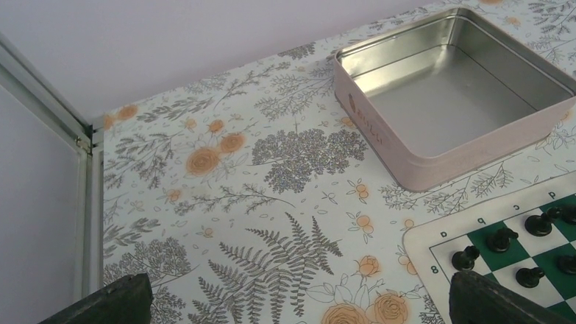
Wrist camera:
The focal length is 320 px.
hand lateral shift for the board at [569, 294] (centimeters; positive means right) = 21.6
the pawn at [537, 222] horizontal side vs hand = right
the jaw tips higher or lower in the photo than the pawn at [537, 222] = lower
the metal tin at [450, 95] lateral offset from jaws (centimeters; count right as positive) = 18.5
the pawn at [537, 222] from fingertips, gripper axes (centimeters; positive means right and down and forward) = [21.1, 8.3, 16.5]
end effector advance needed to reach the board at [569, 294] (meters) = 0.118
